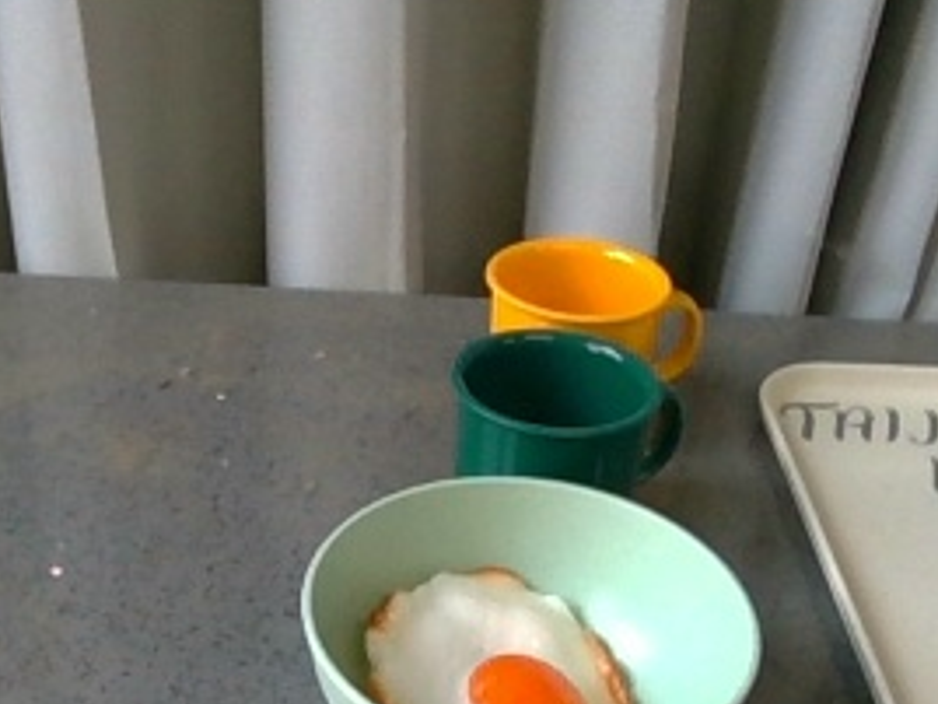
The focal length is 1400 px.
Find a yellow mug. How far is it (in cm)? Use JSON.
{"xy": [586, 285], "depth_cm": 61.2}
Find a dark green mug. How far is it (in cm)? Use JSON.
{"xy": [593, 390], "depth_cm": 52.3}
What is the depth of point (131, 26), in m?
0.650
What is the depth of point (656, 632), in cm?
44.1
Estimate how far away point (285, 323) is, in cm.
68.4
